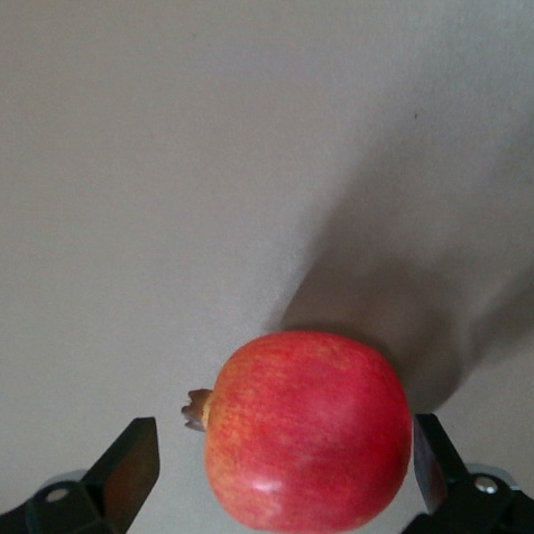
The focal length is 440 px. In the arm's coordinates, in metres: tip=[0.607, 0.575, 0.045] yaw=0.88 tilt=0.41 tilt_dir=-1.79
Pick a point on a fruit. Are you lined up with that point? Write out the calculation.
Fruit: pixel (304, 416)
Going straight down, the gripper lands at: (287, 424)
Error right in the picture ~ 0.014 m
Error up in the picture ~ 0.019 m
Picture right, in the arm's axes = (cos(yaw), sin(yaw)) = (cos(0.88), sin(0.88)) = (0.637, 0.771)
Picture up, in the arm's axes = (-sin(yaw), cos(yaw)) = (-0.771, 0.637)
Move = error right * picture right + error up * picture up = 0.014 * (0.637, 0.771) + 0.019 * (-0.771, 0.637) = (-0.006, 0.023) m
Target = tip + move = (0.607, 0.575) + (-0.006, 0.023) = (0.601, 0.598) m
Distance to move = sqrt((-0.006)**2 + 0.023**2) = 0.024 m
Lined up (within 0.02 m)? 0.024 >= 0.02, so no
